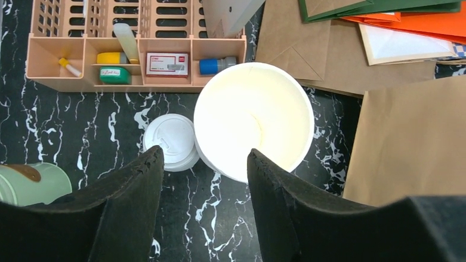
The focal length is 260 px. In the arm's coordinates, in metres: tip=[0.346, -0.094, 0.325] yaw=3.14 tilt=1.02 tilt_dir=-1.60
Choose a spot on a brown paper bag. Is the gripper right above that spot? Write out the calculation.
Brown paper bag: at (407, 162)
Where the gripper would land: (202, 153)
Offset right in the image ≈ 0.242 m
Offset up in the image ≈ -0.008 m
Image right, in the arm's axes = (cos(yaw), sin(yaw)) = (cos(3.14), sin(3.14)) = (-1.000, 0.002)
Image up, in the arm's axes = (-sin(yaw), cos(yaw)) = (-0.002, -1.000)
Move = offset right · image right + offset up · image up = 0.242 · (-1.000, 0.002) + (-0.008) · (-0.002, -1.000) = (-0.242, 0.008) m
New position = tip + move = (0.346, -0.094) + (-0.242, 0.008) = (0.104, -0.086) m
Length of the move = √((-0.242)² + 0.008²) = 0.242 m
Lined up (within 0.02 m)? 0.242 ≥ 0.02, so no
